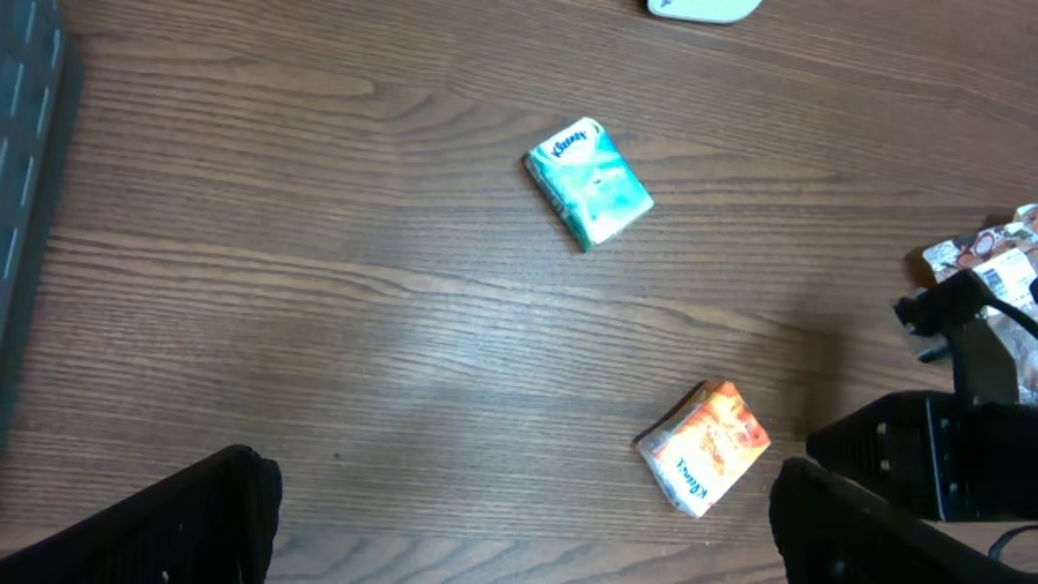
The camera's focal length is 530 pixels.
<question>Is the orange packet narrow enough for the robot's fingers, which open to 5.7 inches? (Y/N)</question>
<answer>Y</answer>
<question>In camera-relative terms, what left/right, up/down and forward/back movement carries the teal tissue pack @ x=596, y=193 to the position of the orange packet @ x=701, y=446? (Unit: inches)</question>
<answer>right: 2.6 inches, down: 6.3 inches and back: 0.3 inches</answer>
<question>Is the teal tissue pack small enough across to fit between gripper fingers set to 5 inches? (Y/N)</question>
<answer>Y</answer>
